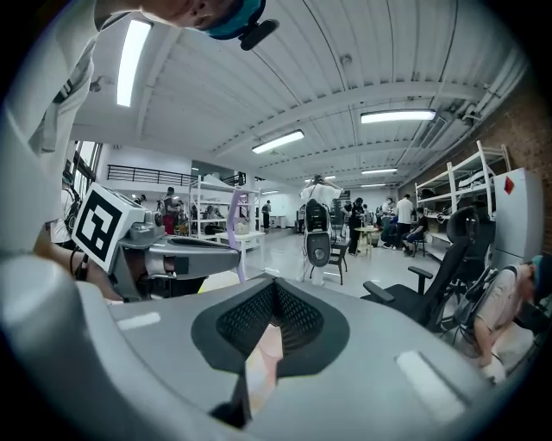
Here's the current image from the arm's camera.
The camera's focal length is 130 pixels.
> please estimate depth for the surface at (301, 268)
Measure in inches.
95.2
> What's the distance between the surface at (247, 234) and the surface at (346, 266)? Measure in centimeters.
188.5
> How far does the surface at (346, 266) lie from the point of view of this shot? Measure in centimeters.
210.5
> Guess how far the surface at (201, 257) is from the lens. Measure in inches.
4.6
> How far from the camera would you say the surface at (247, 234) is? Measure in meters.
2.310
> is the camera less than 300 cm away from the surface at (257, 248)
No
